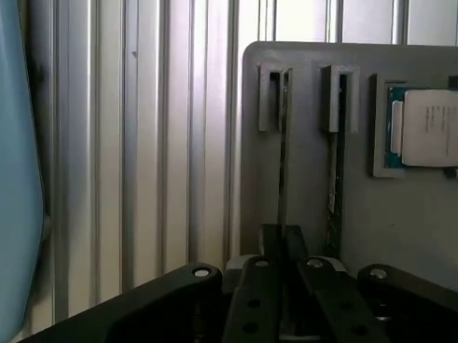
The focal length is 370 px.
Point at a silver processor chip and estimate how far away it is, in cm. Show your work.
Position in the image: (436, 123)
Endpoints: (436, 89), (436, 166)
Span in pixels = 166 - 89 = 77 px
True span: about 4.2 cm
Distance = focal length * true span / span in pixels = 370 * 4.2 / 77 = 20.2 cm
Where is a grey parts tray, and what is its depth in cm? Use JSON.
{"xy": [434, 224], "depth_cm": 21.5}
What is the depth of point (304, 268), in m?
0.107
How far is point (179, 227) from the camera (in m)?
0.220
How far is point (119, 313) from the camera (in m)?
0.080
